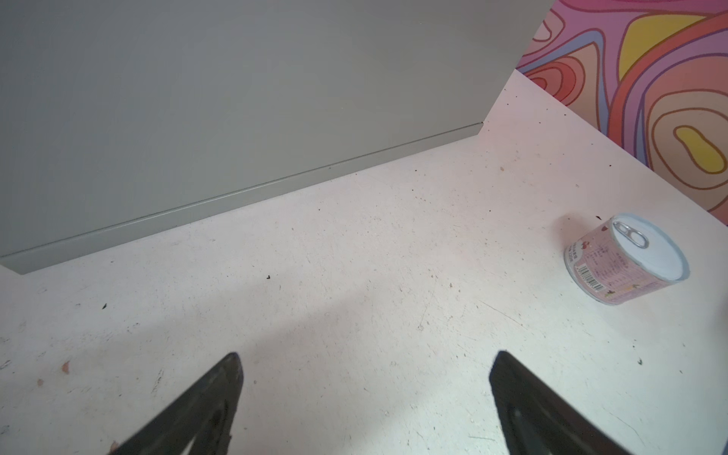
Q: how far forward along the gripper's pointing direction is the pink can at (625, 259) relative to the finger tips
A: About 13.9cm
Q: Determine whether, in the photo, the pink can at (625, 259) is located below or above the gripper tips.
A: Above
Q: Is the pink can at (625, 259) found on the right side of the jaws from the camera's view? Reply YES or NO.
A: YES
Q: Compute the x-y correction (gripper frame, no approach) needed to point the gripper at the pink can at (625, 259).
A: Right: 25.2cm / down: 5.2cm
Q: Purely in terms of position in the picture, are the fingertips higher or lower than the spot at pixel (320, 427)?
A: Higher
